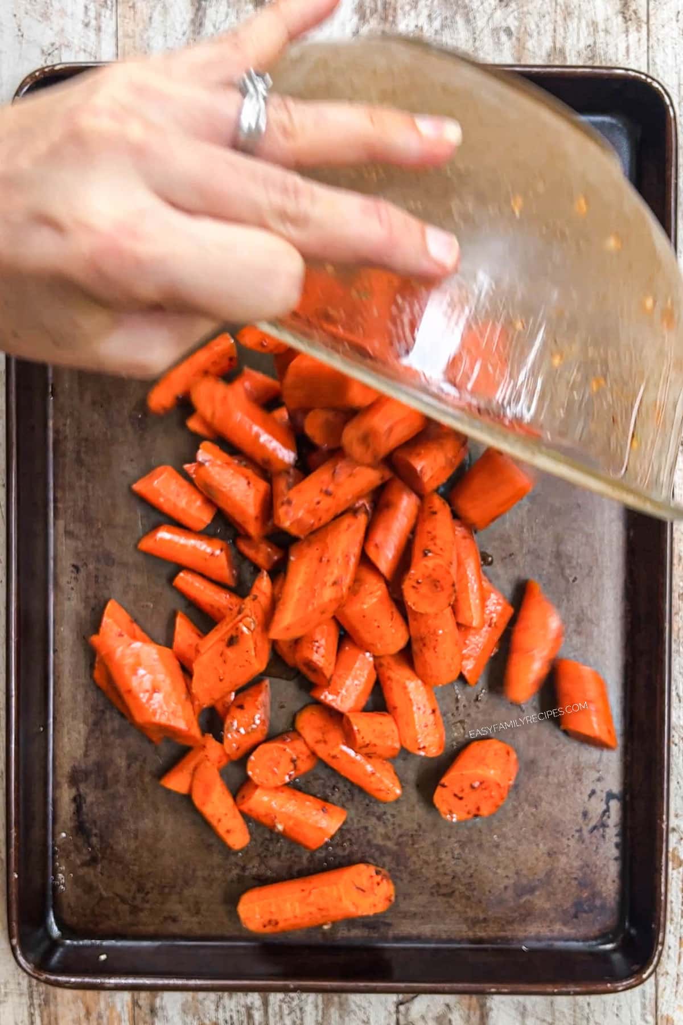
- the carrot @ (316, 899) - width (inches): 0.8
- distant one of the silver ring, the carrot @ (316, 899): carrot
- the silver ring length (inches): 0.8
